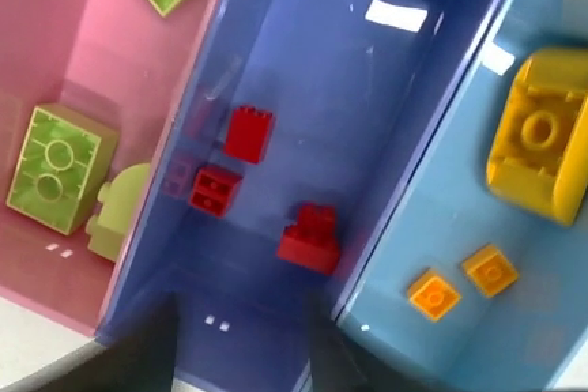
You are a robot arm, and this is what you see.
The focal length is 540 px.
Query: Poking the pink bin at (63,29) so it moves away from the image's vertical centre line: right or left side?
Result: Right.
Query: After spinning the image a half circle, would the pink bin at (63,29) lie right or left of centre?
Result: Right.
